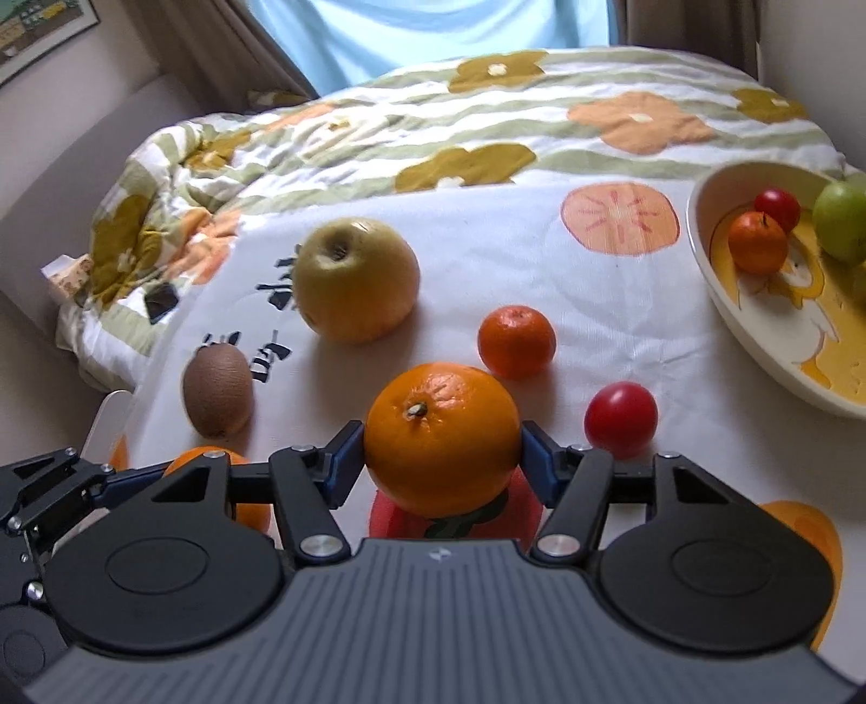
How wide does the hand have to open to take the yellow apple at (356, 274) (metres)?
Answer: 0.071
Depth of the yellow apple at (356, 274) from the viewer (metres)?
Answer: 0.200
If you measured straight from the yellow apple at (356, 274) to the red cherry tomato at (621, 419) with a ruler, what would you get (metres)?
Answer: 0.141
